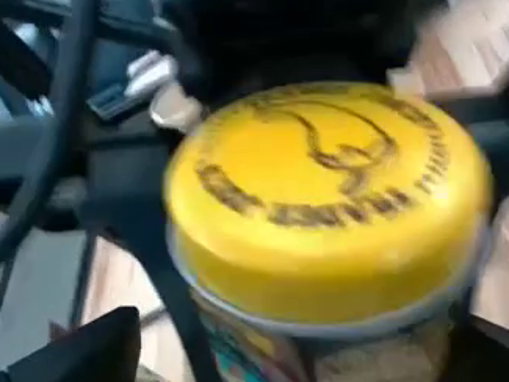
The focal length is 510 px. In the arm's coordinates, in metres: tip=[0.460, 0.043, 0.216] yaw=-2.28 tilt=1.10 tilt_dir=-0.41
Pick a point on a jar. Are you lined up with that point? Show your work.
Jar: at (329, 274)
Going straight down, the gripper lands at: (296, 331)
Offset right in the picture ~ 0.022 m
Offset up in the picture ~ -0.015 m (measured in the arm's xy plane; from this camera angle, the point appears above the landing spot)
Picture right, in the arm's axes = (cos(yaw), sin(yaw)) = (cos(-2.28), sin(-2.28)) = (-0.651, -0.759)
Picture up, in the arm's axes = (-sin(yaw), cos(yaw)) = (0.759, -0.651)
Move = offset right * picture right + offset up * picture up = 0.022 * (-0.651, -0.759) + (-0.015) * (0.759, -0.651) = (-0.026, -0.007) m
Goal = tip + move = (0.460, 0.043) + (-0.026, -0.007) = (0.434, 0.036) m
Length of the move = sqrt((-0.026)**2 + (-0.007)**2) = 0.027 m
Lined up (within 0.02 m)? 0.027 >= 0.02, so no
